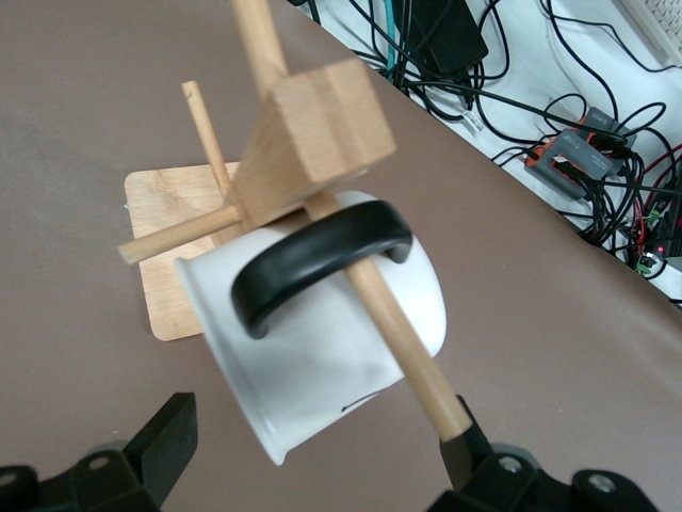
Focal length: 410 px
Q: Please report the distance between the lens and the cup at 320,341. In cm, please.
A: 14.5 cm
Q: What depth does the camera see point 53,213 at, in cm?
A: 36.9 cm
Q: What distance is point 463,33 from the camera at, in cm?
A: 50.7 cm
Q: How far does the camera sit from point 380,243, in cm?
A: 12.0 cm
